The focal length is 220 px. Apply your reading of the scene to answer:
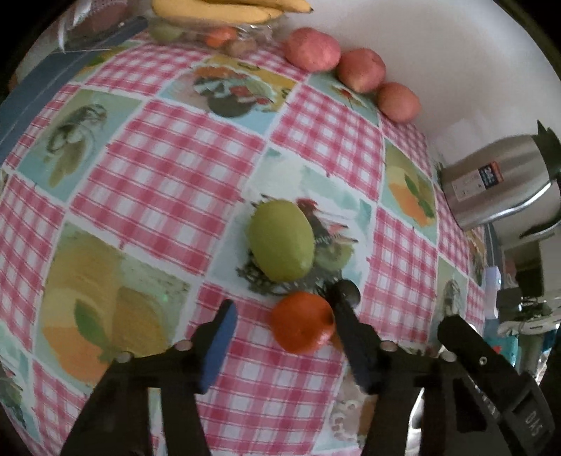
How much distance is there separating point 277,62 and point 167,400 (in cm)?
33.3

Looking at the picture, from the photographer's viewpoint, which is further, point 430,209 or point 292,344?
point 430,209

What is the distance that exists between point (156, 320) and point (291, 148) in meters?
0.17

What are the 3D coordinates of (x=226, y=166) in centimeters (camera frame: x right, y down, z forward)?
(-4.3, -6.0, 14.9)

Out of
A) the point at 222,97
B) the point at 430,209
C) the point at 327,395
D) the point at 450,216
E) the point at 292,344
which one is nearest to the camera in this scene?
the point at 292,344

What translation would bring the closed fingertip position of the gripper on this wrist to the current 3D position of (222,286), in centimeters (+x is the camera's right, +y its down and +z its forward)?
(-3.9, -1.0, 0.1)

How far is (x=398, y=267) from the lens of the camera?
7.55 inches

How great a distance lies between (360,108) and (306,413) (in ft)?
1.14

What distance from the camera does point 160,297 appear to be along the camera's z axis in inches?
4.50

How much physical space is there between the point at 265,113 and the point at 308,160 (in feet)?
0.20

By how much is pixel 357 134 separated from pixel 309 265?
178 millimetres

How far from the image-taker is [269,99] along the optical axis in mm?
179

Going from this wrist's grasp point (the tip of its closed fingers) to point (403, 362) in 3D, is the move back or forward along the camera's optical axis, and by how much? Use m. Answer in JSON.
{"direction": "back", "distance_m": 0.066}

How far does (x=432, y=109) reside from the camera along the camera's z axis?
262 mm

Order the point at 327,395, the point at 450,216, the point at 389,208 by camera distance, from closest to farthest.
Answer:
the point at 327,395, the point at 389,208, the point at 450,216

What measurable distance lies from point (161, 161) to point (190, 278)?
3.48 inches

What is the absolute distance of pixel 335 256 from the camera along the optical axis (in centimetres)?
16.7

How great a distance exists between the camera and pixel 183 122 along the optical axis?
0.466 feet

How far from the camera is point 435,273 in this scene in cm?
21.9

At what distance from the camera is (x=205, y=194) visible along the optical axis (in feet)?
0.46

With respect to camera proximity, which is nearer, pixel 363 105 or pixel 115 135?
pixel 115 135

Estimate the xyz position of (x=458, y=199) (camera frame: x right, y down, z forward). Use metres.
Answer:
(0.284, -0.078, 0.260)

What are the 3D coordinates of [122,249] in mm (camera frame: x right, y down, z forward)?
(-104, 1, 110)

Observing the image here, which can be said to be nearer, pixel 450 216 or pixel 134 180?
pixel 134 180

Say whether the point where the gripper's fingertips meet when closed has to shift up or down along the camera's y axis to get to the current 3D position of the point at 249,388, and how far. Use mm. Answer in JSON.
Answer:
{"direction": "down", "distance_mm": 60}

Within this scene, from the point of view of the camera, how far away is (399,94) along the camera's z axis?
222 millimetres

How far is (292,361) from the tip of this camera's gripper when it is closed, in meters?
0.05
